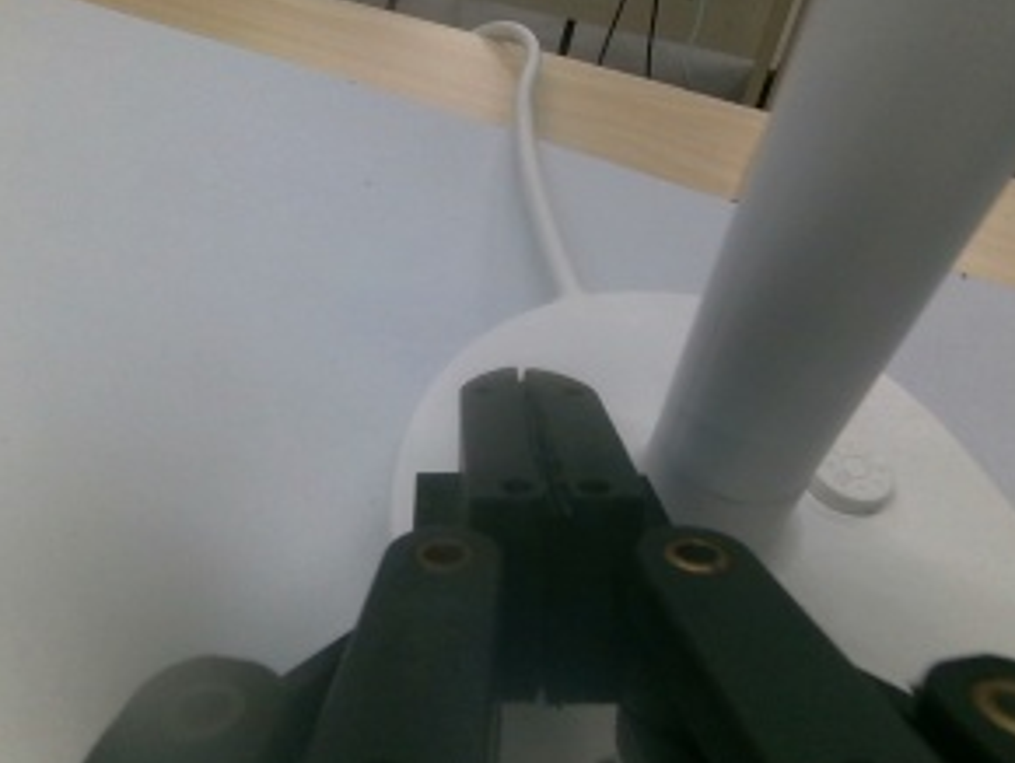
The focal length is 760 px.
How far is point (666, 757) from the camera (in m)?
0.065
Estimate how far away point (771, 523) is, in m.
0.106
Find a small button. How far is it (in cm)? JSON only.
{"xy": [848, 484], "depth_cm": 11.9}
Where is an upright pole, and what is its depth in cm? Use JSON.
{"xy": [848, 232], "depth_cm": 7.1}
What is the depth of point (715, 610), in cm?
6.1
